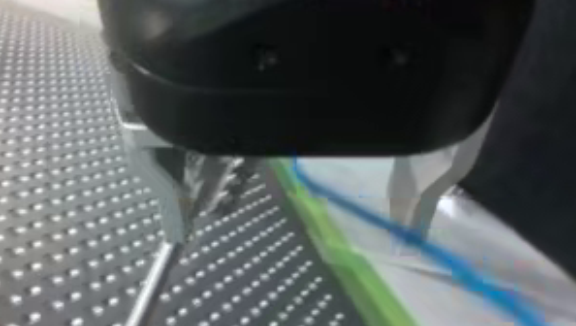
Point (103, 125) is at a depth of 51cm.
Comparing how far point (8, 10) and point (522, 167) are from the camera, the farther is point (522, 167).
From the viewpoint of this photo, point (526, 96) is 81cm away.
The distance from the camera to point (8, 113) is 45cm.
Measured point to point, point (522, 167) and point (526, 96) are 9cm apart.
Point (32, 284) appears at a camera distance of 29cm.
